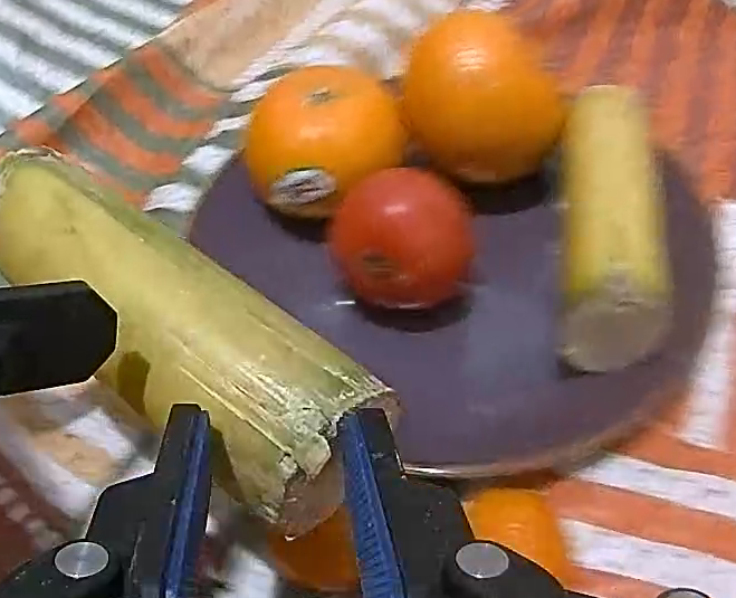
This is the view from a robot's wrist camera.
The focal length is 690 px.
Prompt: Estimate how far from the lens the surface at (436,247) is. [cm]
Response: 20.6 centimetres.

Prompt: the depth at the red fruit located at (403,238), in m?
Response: 0.206 metres.

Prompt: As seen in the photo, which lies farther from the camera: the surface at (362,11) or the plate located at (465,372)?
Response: The surface at (362,11).

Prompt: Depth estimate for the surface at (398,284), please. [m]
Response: 0.211 metres.

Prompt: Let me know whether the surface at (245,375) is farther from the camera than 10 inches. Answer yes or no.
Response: No.

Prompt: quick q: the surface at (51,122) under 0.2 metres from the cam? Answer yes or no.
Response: No.

